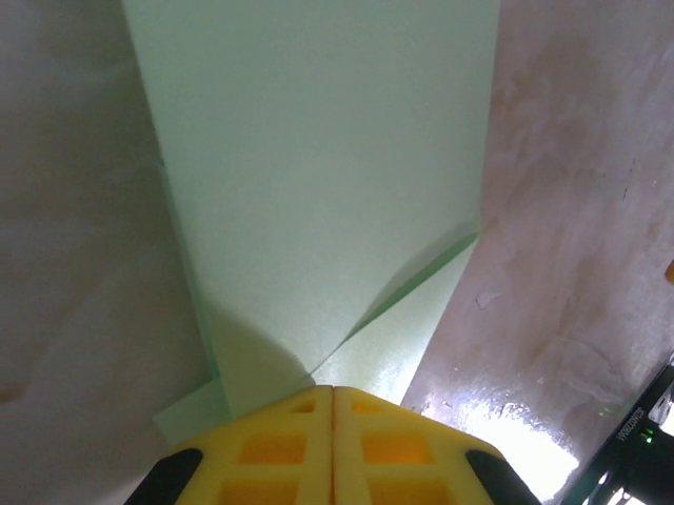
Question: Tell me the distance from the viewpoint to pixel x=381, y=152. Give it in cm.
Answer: approx. 9.9 cm

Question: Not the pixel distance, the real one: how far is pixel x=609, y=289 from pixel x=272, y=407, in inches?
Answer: approx. 8.9 in

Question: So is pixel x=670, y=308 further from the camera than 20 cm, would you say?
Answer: yes

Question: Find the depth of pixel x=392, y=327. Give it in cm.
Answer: approx. 12.0 cm

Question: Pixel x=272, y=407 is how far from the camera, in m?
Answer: approx. 0.080 m

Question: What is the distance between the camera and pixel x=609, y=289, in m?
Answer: approx. 0.231 m

